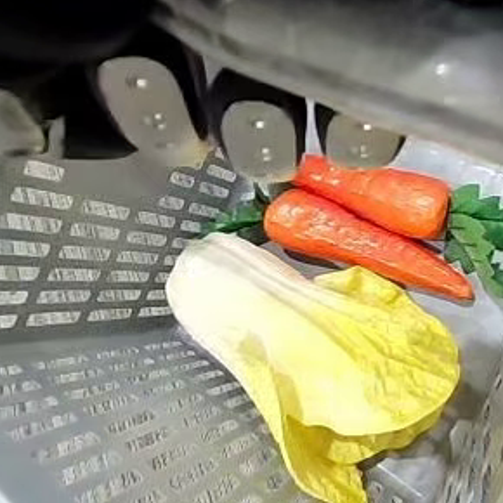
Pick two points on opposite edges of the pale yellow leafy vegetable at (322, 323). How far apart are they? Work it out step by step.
Real size: about 10.5 cm
Edge pixels: (258, 407), (364, 269)
Apparent size = sqrt((364 - 258)^2 + (407 - 269)^2) = 174 px
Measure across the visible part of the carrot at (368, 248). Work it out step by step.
Real size: about 14.0 cm
Edge pixels: (268, 208), (473, 290)
Apparent size = sqrt((473 - 268)^2 + (290 - 208)^2) = 221 px
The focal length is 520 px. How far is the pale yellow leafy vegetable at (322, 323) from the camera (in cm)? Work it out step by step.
Depth = focal length * real size / apparent size = 520 * 10.5 / 174 = 31.4 cm
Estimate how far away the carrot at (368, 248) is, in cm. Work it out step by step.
Depth = focal length * real size / apparent size = 520 * 14.0 / 221 = 32.9 cm
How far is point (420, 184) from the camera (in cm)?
33.2
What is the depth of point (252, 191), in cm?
38.5
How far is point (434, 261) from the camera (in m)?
0.331
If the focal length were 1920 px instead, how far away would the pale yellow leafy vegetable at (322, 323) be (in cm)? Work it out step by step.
Depth = focal length * real size / apparent size = 1920 * 10.5 / 174 = 115.9 cm
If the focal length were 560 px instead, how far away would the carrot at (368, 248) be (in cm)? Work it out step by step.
Depth = focal length * real size / apparent size = 560 * 14.0 / 221 = 35.5 cm
